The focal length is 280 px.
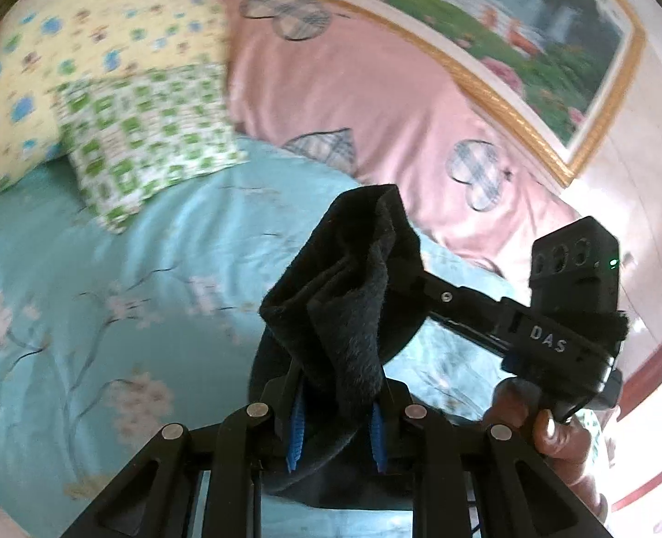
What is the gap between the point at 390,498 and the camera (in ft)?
0.67

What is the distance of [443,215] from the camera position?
2.286ft

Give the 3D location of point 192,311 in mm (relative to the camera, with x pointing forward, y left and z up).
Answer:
(281, 151, -44)

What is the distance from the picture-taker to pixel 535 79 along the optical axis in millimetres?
599

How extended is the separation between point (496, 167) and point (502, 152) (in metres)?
0.07

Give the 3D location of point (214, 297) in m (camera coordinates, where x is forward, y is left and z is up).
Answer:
(0.310, 0.135, -0.032)

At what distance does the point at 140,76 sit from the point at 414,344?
2.003 feet

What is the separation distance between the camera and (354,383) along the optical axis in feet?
0.28

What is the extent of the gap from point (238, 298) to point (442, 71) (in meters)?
0.68

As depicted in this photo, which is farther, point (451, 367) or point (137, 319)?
point (451, 367)

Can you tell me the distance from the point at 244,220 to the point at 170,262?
0.508 feet

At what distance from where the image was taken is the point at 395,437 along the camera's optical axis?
0.07 m

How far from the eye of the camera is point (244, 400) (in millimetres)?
239

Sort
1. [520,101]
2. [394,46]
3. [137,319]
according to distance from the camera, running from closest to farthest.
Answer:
1. [137,319]
2. [394,46]
3. [520,101]

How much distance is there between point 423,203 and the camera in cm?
67.5

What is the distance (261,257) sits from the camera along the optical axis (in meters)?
0.40

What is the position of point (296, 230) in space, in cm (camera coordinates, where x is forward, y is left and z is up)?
(47.9, 5.8, 6.6)

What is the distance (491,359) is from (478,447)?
1.683 ft

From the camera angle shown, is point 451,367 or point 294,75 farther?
point 294,75

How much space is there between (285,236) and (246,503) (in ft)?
1.41

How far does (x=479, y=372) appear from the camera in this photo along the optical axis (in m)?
0.43

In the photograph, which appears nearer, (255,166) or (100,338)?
(100,338)

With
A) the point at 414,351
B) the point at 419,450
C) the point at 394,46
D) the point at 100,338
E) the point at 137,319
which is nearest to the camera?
the point at 419,450
